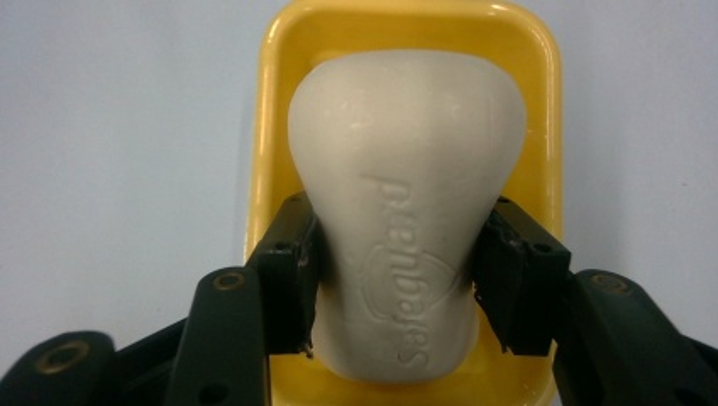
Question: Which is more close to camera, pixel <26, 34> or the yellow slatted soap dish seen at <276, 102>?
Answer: yellow slatted soap dish seen at <276, 102>

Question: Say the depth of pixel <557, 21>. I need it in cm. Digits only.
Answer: 15.2

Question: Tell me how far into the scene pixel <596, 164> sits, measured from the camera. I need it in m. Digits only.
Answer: 0.148

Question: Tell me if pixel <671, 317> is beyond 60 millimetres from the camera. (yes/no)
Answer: yes

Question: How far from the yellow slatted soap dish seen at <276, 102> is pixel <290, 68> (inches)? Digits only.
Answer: 0.6

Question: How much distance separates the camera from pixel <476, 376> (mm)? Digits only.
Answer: 102

